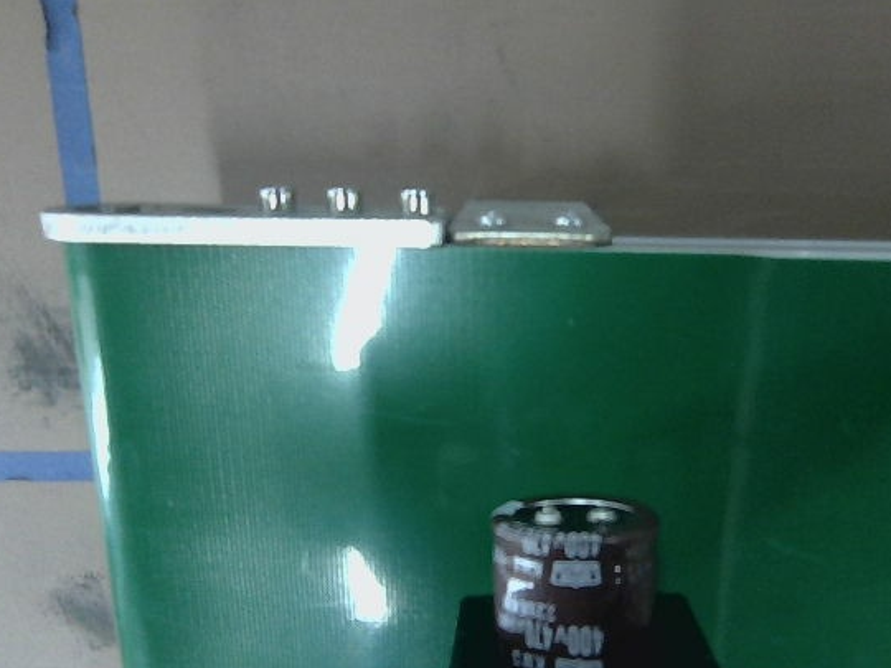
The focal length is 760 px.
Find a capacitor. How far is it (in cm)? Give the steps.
Position in the image: (575, 559)
Edges: (497, 629), (650, 629)
Size in the image = 650 − 497 = 153 px
Actual size ≈ 2.8 cm
Depth = focal length × actual size / size in the image = 760 × 2.8 / 153 = 13.9 cm
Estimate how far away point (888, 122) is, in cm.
21.1
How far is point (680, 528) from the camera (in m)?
0.173
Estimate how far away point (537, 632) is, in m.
0.131
